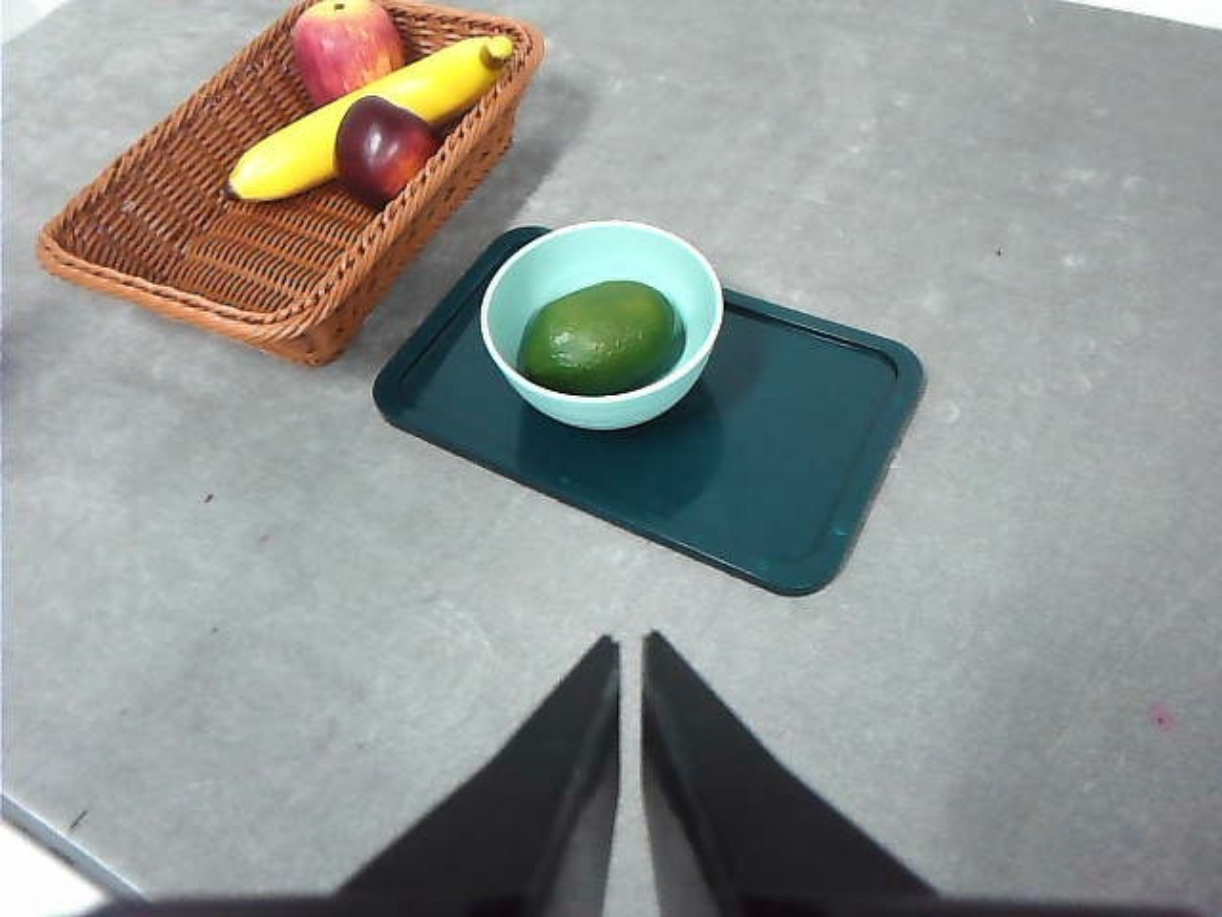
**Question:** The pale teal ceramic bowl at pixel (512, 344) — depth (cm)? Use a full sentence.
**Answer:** From where the picture was taken, the pale teal ceramic bowl at pixel (512, 344) is about 43.0 cm away.

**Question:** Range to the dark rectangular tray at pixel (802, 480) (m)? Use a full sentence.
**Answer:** Looking through the camera, the dark rectangular tray at pixel (802, 480) is about 0.424 m away.

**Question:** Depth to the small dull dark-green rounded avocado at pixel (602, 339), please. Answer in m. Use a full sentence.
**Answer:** The camera is separated from the small dull dark-green rounded avocado at pixel (602, 339) by 0.422 m.

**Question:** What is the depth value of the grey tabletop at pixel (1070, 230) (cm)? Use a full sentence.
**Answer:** The distance from the camera to the grey tabletop at pixel (1070, 230) is 51.1 cm.

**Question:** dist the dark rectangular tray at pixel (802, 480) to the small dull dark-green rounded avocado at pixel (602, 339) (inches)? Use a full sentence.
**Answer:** distance from the dark rectangular tray at pixel (802, 480) to the small dull dark-green rounded avocado at pixel (602, 339) is roughly 4.8 in

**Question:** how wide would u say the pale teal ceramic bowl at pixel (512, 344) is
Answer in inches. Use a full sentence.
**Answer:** Side to side, the width of the pale teal ceramic bowl at pixel (512, 344) is about 4.5 in.

